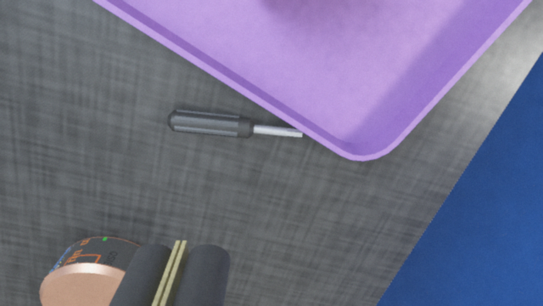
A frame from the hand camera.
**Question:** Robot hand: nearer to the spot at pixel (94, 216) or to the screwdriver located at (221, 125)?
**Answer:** The screwdriver located at (221, 125)

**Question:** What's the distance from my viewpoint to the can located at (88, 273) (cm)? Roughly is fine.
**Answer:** 22 cm

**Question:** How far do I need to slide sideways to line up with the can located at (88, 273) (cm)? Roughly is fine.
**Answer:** 10 cm to the left

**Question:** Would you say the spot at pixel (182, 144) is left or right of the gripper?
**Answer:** Left

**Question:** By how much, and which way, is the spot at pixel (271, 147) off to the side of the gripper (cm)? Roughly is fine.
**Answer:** 3 cm to the right

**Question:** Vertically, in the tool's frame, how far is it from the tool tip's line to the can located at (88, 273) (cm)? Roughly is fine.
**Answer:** 10 cm down

